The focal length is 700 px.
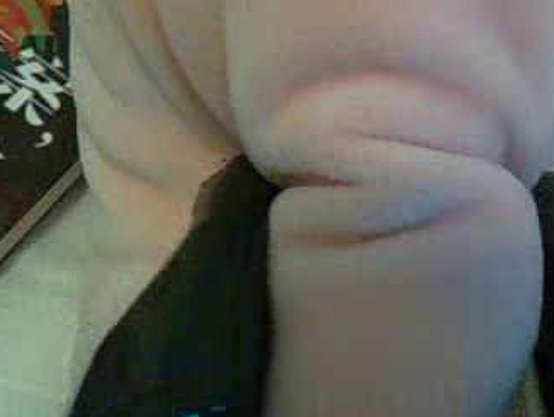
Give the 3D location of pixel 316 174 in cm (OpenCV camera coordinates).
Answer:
(0.4, -0.3, 6.9)

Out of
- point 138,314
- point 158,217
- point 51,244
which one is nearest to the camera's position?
point 138,314

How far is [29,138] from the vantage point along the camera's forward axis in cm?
16.2

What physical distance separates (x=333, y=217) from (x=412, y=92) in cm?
1.4

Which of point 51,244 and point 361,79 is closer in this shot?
point 361,79

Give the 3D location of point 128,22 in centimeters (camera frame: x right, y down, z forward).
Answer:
(-2.0, -2.6, 9.6)

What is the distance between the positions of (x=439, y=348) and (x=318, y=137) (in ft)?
0.07

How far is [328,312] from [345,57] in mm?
24

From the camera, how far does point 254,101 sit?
0.238 feet

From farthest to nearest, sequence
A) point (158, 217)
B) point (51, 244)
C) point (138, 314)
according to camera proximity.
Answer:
point (51, 244)
point (158, 217)
point (138, 314)

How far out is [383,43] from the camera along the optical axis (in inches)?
2.52

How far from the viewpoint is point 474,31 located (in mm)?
65

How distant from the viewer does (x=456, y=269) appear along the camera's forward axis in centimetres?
6.5

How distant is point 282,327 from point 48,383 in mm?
101

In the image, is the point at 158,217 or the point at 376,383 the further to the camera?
the point at 158,217

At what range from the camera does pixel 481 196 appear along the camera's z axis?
0.07 m

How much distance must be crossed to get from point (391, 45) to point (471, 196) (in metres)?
0.02

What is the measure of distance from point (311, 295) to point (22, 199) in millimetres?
108

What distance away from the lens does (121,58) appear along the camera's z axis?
0.11 metres

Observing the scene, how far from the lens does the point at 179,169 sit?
115 millimetres

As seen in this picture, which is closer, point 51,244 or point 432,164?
point 432,164

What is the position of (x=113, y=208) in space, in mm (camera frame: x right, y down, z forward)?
(-31, 0, 140)

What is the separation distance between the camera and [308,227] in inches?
2.71
